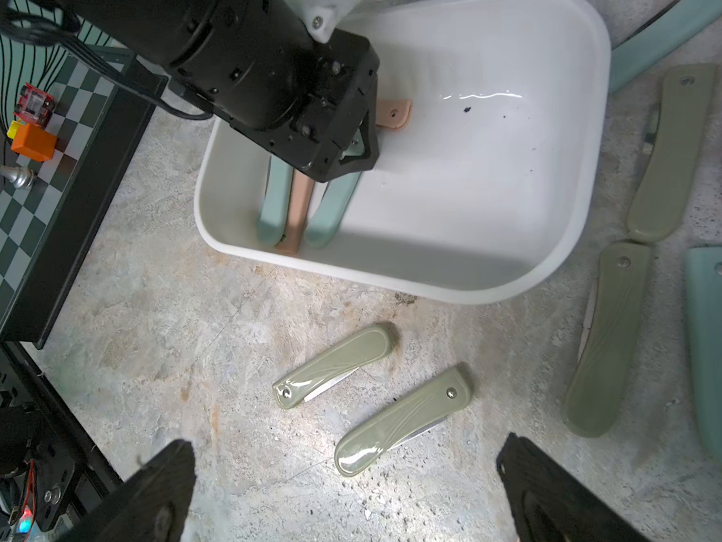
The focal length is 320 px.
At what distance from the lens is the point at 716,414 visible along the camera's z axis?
0.522ft

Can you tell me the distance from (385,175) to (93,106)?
373mm

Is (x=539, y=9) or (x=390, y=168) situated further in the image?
(x=390, y=168)

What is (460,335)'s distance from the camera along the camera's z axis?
8.18 inches

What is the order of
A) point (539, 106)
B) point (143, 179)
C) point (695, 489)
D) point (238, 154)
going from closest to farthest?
point (695, 489), point (539, 106), point (238, 154), point (143, 179)

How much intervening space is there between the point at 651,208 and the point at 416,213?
125mm

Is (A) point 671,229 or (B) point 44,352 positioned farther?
(B) point 44,352

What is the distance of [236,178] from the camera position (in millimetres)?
266

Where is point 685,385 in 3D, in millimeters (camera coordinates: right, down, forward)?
(160, 53, 170)

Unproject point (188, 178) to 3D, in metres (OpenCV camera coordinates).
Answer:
(-0.180, -0.090, 0.324)

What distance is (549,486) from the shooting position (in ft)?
0.258

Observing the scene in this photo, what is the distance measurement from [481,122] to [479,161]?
1.05 inches

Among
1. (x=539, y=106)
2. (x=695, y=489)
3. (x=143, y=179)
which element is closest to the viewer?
(x=695, y=489)

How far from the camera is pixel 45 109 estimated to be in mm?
384

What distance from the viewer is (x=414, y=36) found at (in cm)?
21.7

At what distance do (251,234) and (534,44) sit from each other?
0.225 metres

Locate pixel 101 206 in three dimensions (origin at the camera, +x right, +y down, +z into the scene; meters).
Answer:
(-0.310, -0.071, 0.363)

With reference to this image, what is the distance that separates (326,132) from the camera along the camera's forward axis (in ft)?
0.559

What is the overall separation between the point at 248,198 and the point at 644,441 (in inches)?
11.69

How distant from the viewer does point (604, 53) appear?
0.147 m

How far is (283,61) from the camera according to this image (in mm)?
155

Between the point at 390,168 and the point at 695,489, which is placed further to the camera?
the point at 390,168

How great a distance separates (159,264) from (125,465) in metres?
0.175
